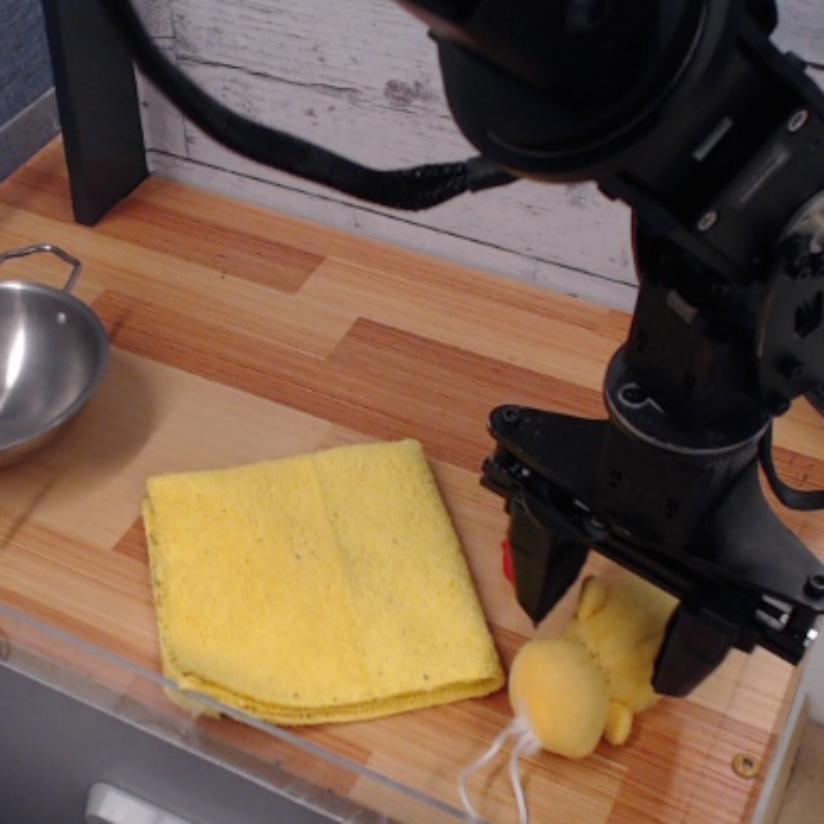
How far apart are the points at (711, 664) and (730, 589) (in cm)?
2.4
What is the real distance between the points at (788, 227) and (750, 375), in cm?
5.3
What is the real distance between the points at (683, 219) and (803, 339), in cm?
5.9
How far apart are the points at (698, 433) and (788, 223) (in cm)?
6.7
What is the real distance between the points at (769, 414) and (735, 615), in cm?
6.2
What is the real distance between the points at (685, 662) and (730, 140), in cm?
17.4
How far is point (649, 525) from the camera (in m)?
0.337
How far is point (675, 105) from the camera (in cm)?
18.9
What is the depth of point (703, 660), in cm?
35.3
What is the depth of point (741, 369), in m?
0.287
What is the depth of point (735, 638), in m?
0.344
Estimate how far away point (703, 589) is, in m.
0.350
